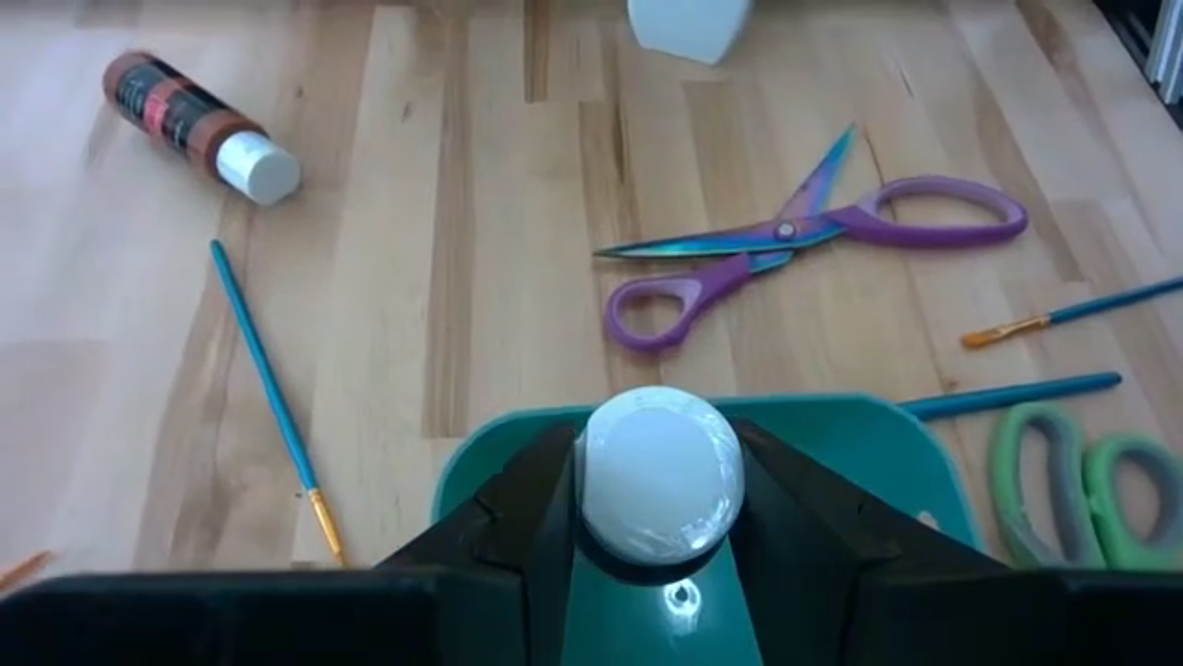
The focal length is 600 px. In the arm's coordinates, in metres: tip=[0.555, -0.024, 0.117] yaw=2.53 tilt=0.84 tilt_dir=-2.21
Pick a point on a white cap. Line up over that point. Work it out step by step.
White cap: pixel (660, 528)
Spot straight below the gripper: (652, 443)
Gap right in the image ≈ -0.002 m
Gap up in the image ≈ -0.018 m
Image right, in the arm's axes = (cos(yaw), sin(yaw)) = (cos(2.53), sin(2.53)) = (-0.819, 0.574)
Image up, in the arm's axes = (-sin(yaw), cos(yaw)) = (-0.574, -0.819)
Move = gap right × image right + gap up × image up = -0.002 × (-0.819, 0.574) + (-0.018) × (-0.574, -0.819) = (0.012, 0.014) m
New position = tip + move = (0.555, -0.024) + (0.012, 0.014) = (0.567, -0.010) m
Length of the move = √(0.012² + 0.014²) = 0.018 m
Lined up to begin with (within 0.02 m)? 0.018 < 0.02, so yes
